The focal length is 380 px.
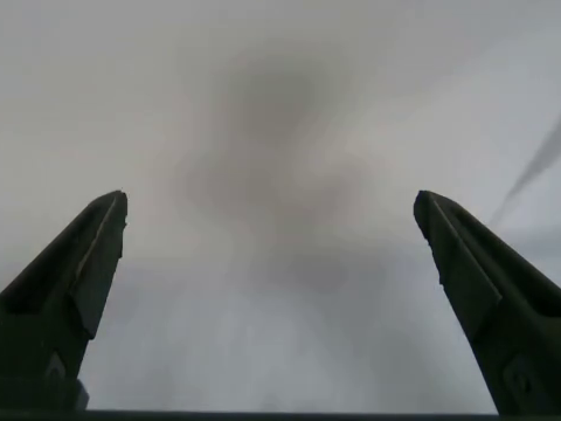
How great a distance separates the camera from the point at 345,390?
613 millimetres

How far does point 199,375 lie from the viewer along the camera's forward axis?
2.287ft

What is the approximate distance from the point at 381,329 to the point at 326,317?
8.9 centimetres

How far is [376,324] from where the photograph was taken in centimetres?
62.5

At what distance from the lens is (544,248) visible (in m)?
0.564

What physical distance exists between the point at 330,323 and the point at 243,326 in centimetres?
15.9

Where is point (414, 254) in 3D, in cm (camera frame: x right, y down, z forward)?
(21.0, 6.9, 63.0)

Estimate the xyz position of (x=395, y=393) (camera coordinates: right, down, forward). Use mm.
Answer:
(169, 272, 587)

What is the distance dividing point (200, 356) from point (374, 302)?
333 millimetres

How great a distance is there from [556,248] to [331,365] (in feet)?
1.198

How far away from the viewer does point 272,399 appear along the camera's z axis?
0.649 meters

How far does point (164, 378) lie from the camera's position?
2.352 feet

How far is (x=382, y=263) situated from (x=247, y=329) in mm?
268

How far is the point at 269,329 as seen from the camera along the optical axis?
686mm

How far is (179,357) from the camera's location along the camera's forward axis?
0.719 meters

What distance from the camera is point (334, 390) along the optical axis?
61.9 cm

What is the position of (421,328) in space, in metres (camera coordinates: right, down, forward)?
(0.211, 0.178, 0.600)

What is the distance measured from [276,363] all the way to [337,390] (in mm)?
109
